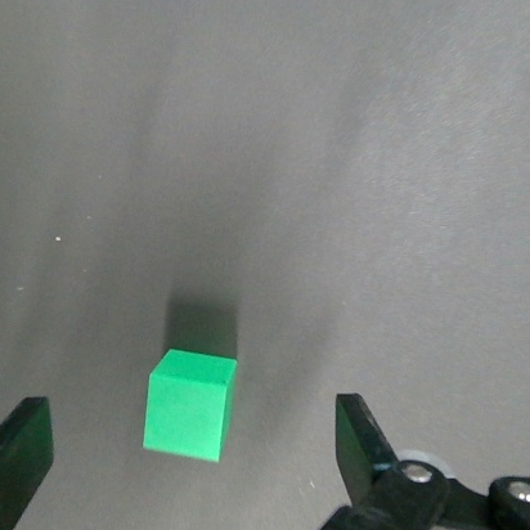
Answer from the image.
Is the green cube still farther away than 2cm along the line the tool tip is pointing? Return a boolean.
true
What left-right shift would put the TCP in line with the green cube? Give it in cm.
About 0.6cm to the left.
